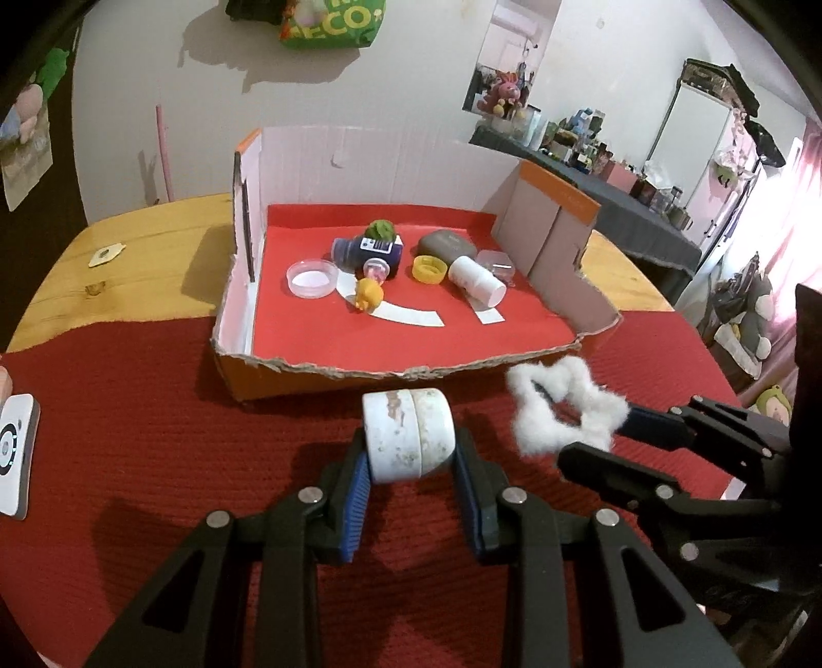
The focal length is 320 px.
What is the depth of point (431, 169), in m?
0.288
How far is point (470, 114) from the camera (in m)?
1.017
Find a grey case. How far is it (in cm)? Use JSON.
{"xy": [446, 245], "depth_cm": 28.4}
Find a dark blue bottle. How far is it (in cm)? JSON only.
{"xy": [368, 252], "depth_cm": 24.5}
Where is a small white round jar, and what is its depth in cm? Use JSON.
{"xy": [407, 434], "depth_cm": 10.1}
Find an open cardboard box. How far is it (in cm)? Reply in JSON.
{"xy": [319, 378], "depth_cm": 14.3}
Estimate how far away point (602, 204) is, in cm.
78.4
